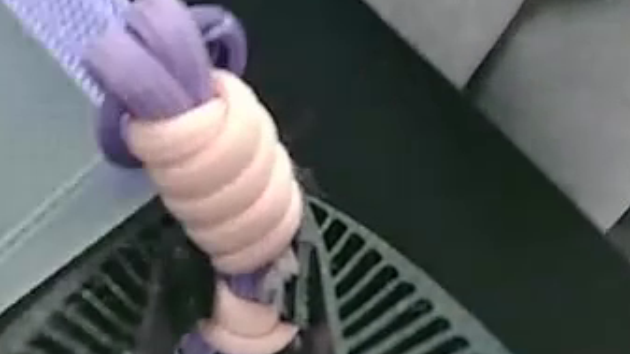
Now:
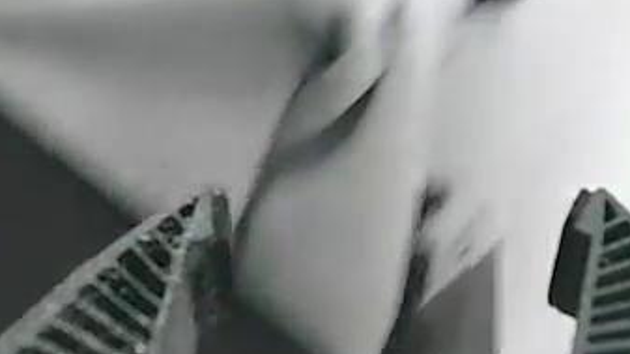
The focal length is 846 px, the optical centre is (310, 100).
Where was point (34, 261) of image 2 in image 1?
[263, 73]
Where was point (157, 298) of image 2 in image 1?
on the gripper
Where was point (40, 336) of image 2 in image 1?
on the gripper
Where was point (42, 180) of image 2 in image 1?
out of view
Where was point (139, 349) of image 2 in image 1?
on the gripper
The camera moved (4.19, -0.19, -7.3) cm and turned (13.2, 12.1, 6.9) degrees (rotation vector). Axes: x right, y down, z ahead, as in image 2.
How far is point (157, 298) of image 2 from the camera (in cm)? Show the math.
In image 1: it moves with the camera, so can't triangulate
Depth by eye ≈ 10.8 cm
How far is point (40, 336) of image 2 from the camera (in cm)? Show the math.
In image 1: it moves with the camera, so can't triangulate
Depth by eye ≈ 9.9 cm
